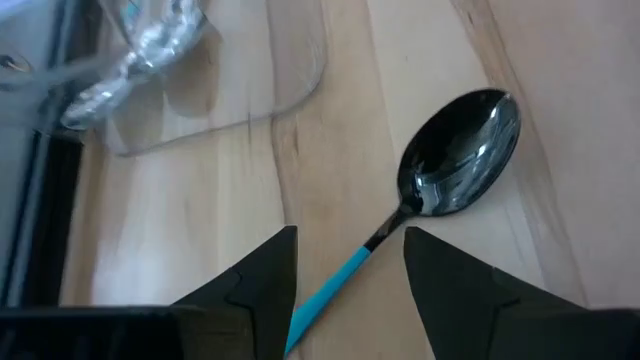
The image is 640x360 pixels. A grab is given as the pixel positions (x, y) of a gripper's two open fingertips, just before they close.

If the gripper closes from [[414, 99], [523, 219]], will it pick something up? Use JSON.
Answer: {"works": true}

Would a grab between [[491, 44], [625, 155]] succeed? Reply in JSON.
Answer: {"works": false, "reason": "misses"}

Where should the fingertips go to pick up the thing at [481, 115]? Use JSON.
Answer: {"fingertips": [[392, 120], [503, 226]]}

